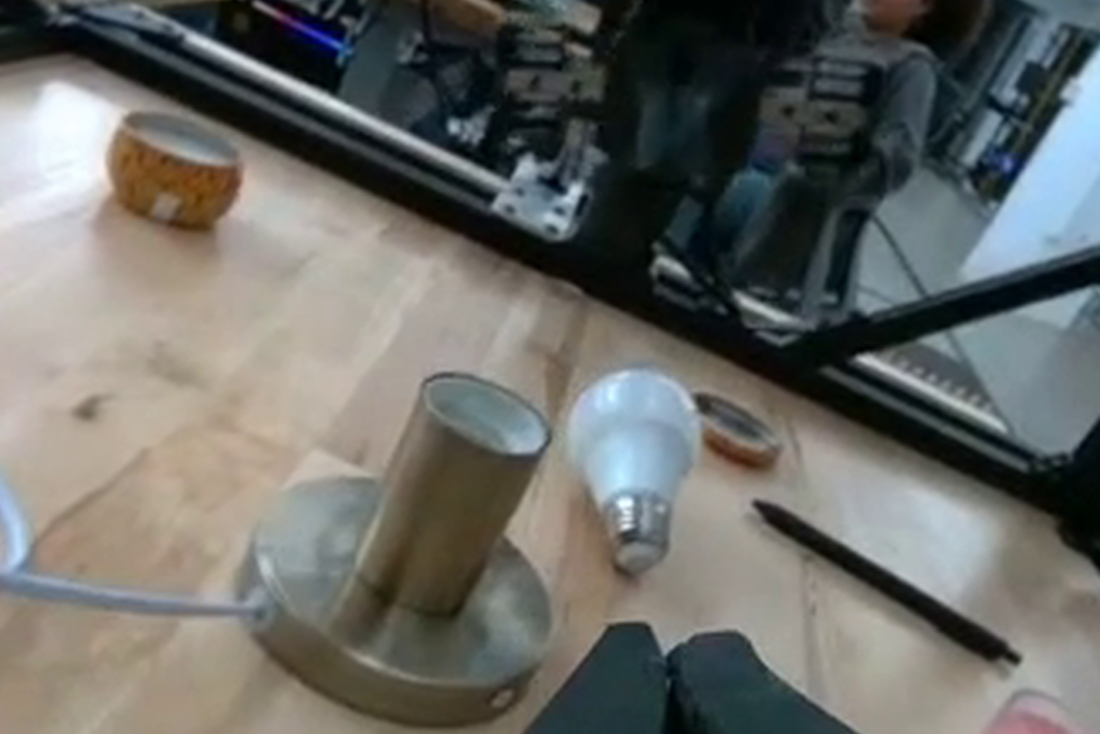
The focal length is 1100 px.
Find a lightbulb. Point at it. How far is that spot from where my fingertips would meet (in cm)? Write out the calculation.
Where the fingertips would meet: at (671, 679), depth ~ 11.0 cm
Lightbulb: at (634, 414), depth ~ 44.9 cm
Ahead = object depth - fingertip depth = 44.9 - 11.0 = 33.9 cm
Right of the fingertips ~ 1.6 cm
Down from the fingertips ~ -4.9 cm
Total distance = sqrt(ahead**2 + right**2 + down**2) = sqrt(33.9**2 + 1.6**2 + (-4.9)**2) = 34.3 cm
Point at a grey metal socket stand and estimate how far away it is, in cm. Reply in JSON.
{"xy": [394, 583], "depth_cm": 32.3}
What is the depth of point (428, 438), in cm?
30.2
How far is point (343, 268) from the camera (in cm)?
57.1
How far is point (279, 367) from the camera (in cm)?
45.5
